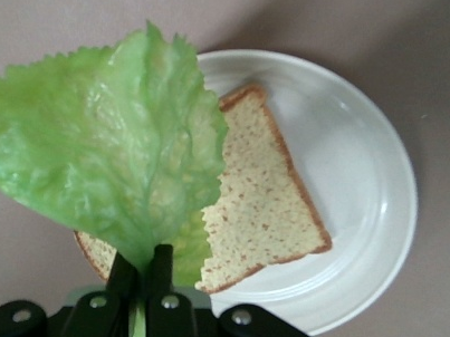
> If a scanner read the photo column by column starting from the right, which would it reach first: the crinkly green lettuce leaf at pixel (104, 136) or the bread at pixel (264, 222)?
The bread
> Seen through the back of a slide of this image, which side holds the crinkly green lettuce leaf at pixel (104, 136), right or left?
Right
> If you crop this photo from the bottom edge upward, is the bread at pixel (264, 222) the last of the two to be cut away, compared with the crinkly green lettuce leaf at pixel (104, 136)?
No
